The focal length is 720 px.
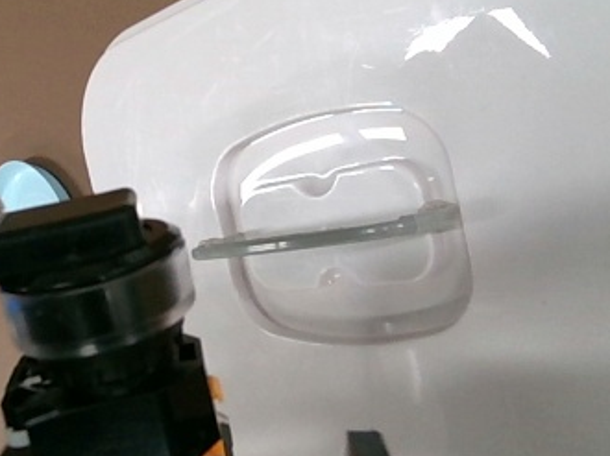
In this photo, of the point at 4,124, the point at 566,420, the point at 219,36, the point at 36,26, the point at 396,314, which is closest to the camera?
the point at 566,420

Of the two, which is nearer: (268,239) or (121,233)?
(121,233)

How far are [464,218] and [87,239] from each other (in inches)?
6.24

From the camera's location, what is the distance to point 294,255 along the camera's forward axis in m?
0.328

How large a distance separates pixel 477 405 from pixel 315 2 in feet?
0.561

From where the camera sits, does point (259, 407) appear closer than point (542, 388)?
No

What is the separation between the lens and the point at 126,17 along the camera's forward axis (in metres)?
0.583

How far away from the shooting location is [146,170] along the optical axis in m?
0.376

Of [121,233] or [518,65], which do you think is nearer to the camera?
[121,233]

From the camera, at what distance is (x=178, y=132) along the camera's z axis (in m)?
0.354

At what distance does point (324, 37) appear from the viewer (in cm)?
28.8

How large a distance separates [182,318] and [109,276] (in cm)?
2.2

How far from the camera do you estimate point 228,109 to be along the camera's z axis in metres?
0.330

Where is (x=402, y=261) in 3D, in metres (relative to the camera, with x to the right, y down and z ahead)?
(0.038, 0.013, 0.290)

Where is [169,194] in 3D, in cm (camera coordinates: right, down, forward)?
(-7.2, -1.7, 37.0)

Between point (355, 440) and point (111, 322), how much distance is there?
0.056 metres

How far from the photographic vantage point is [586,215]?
0.784ft

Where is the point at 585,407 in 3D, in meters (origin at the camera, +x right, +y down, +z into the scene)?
(0.096, 0.062, 0.257)

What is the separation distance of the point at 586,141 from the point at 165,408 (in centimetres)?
15.9

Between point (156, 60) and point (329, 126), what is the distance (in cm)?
11.0

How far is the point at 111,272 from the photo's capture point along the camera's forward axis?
14.6cm

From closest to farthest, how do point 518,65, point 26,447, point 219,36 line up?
point 26,447 < point 518,65 < point 219,36

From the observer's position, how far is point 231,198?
34.3 centimetres
